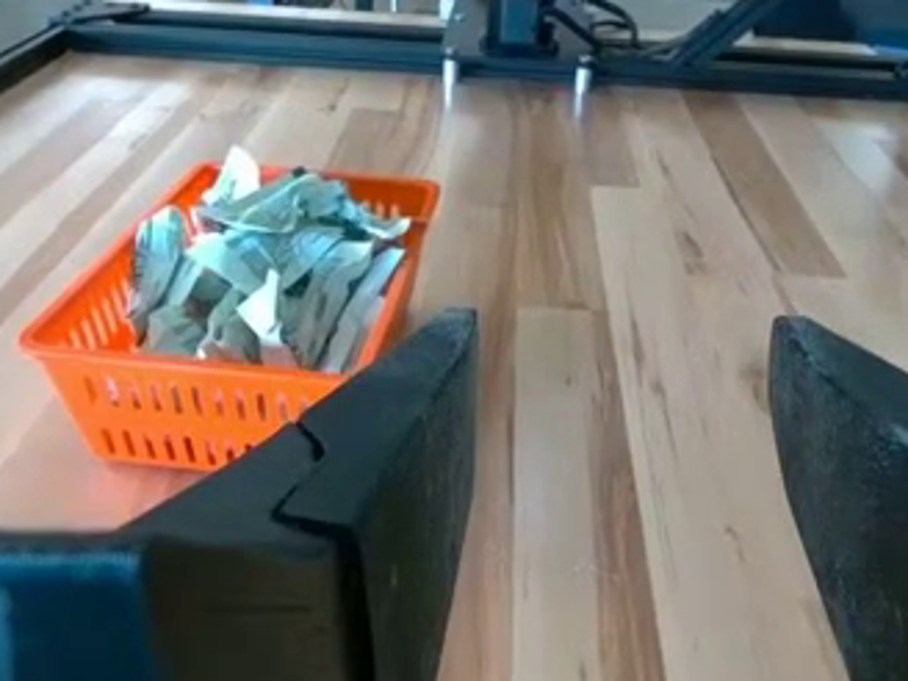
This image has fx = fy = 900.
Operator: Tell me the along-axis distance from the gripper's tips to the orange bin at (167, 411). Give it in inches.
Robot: 6.1
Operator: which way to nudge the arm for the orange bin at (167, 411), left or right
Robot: left
